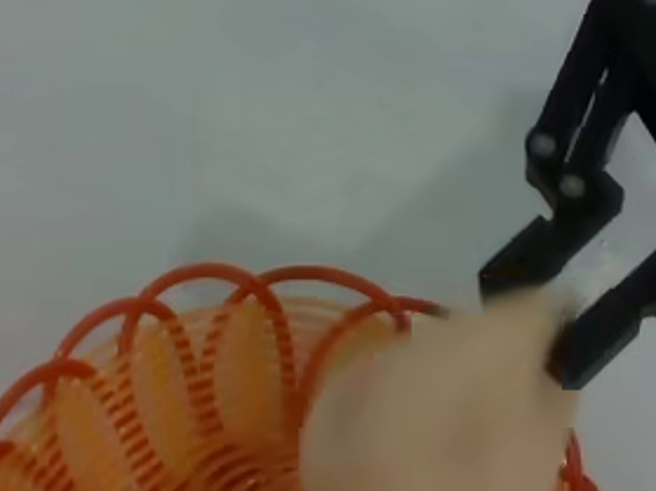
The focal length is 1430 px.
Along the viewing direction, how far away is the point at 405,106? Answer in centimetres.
53.3

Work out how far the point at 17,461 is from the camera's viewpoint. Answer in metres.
0.291

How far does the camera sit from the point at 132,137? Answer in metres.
0.455

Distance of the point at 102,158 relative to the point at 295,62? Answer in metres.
0.110

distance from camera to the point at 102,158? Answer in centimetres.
44.1

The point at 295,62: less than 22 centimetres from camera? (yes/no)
no

